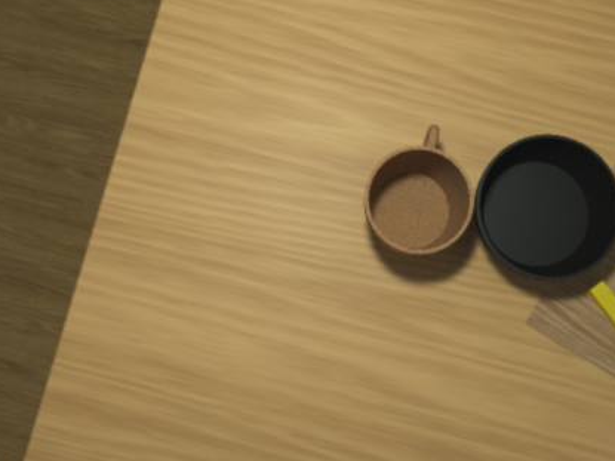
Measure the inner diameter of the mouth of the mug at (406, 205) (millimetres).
92
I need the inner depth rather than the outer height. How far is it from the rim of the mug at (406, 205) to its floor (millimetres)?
77
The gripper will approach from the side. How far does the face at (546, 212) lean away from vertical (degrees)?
90
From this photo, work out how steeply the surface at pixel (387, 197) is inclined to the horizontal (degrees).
0
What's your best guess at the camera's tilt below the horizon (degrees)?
84
